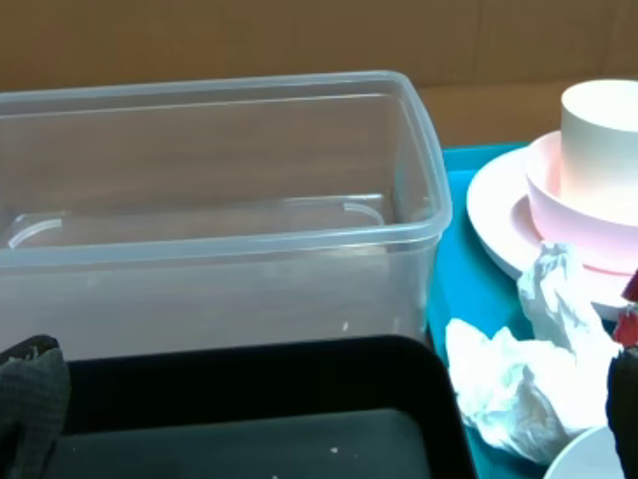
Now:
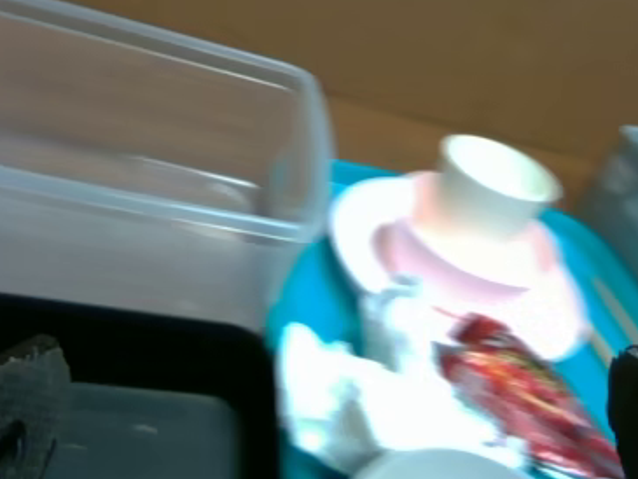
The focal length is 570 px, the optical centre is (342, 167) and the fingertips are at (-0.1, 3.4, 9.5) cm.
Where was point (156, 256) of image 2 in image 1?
[303, 287]
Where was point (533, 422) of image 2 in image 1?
out of view
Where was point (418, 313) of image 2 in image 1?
[579, 280]
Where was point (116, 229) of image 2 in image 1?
[268, 271]
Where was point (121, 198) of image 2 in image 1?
[264, 241]
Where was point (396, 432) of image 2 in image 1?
[580, 411]
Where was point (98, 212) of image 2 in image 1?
[248, 259]
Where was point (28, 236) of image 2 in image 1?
[190, 296]
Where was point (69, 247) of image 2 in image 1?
[226, 297]
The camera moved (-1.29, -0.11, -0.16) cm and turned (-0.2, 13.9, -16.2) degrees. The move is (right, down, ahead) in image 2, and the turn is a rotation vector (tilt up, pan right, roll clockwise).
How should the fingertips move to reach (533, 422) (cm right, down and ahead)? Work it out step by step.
Match in image 1: out of view, so can't triangulate
Estimated depth ≈ 29.9 cm
Right of the camera ≈ 10.2 cm
Down from the camera ≈ 13.5 cm
From the fingertips = (right, down, depth) - fingertips = (10.2, 13.5, 29.9) - (-0.1, 3.4, 9.5) = (10.3, 10.1, 20.4) cm
Between the fingers? no
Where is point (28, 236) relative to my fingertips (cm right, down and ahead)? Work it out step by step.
Match in image 1: (190, 296)
Lens distortion: small
With the camera's turn undone = (190, 296) rotated by (0.2, -13.9, 16.2) degrees = (-5, 234)
Shift in x = -5 - 28 = -33 px
Pixels from centre = -5 - 342 = -347 px
Depth = (focal length × move right - pixels from centre × move ahead) / shift = (570 × (-1.29) - (-347) × (-0.16)) / (-33) = (-735.3 - 55.52) / (-33) = -790.82 / (-33) = 24.0 cm
Right of the camera = (x - centre x) × depth / focal length = (28 - 342) × 24.0 / 570 = -13.2 cm
Down from the camera = (y - centre y) × depth / focal length = (236 - 167) × 24.0 / 570 = 2.9 cm
From the fingertips = (right, down, depth) - fingertips = (-13.2, 2.9, 24.0) - (-0.1, 3.4, 9.5) = (-13.1, -0.5, 14.5) cm
Between the fingers? no
